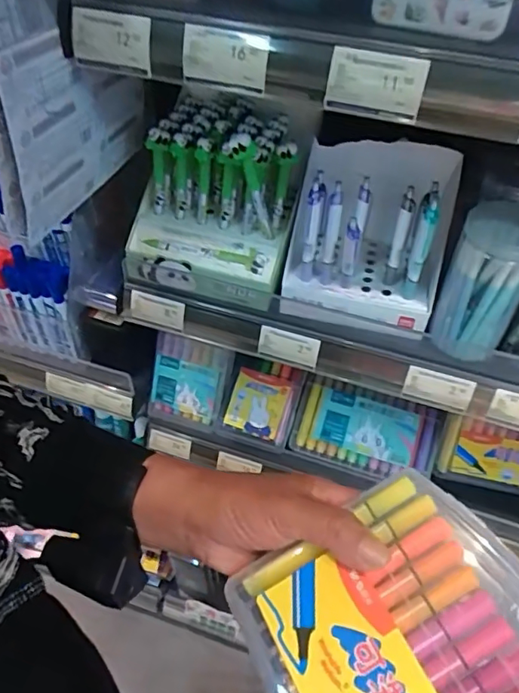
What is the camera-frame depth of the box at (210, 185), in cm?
57.7
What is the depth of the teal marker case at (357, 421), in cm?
73.6
